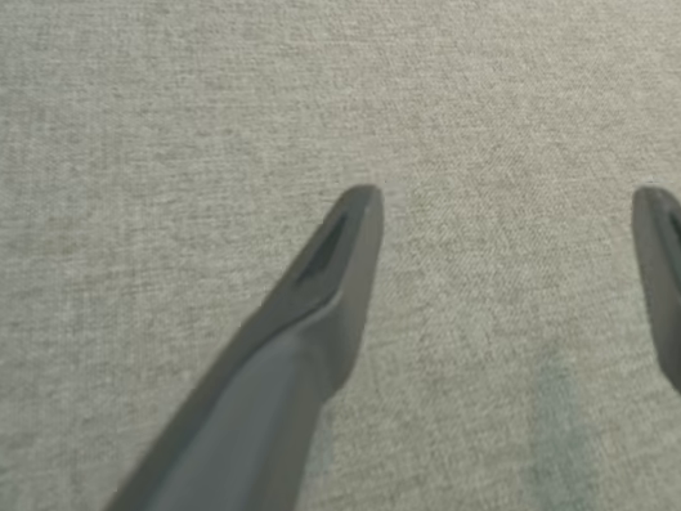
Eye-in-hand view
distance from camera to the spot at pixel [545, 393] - 12 cm
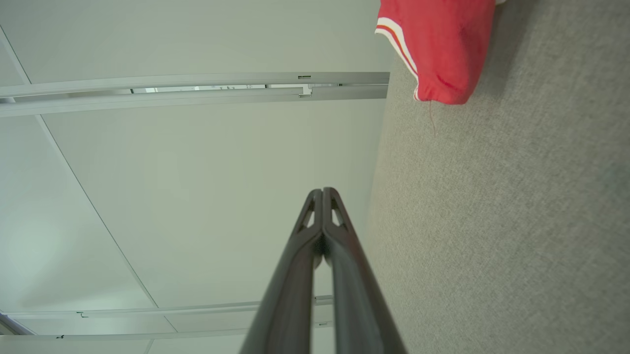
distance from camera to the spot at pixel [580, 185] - 11 cm
